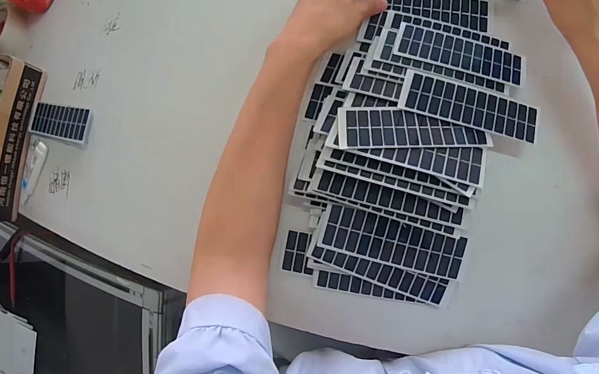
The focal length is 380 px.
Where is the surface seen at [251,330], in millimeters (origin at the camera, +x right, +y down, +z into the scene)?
(-38, 102, 259)

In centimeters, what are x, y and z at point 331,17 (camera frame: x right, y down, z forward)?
(2.3, -14.6, 30.4)

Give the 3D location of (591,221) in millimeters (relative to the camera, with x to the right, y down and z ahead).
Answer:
(296, 38, 305)

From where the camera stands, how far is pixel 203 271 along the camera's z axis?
0.306m

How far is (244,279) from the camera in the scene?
12.23 inches

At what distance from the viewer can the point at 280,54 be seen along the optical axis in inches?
12.00

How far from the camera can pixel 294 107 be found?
0.318 m

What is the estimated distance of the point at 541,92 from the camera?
1.030ft

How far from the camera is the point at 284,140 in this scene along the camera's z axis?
32.7 cm

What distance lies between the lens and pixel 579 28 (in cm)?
24.3

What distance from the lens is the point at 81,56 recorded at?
0.440 m

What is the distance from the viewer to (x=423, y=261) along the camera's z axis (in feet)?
1.051
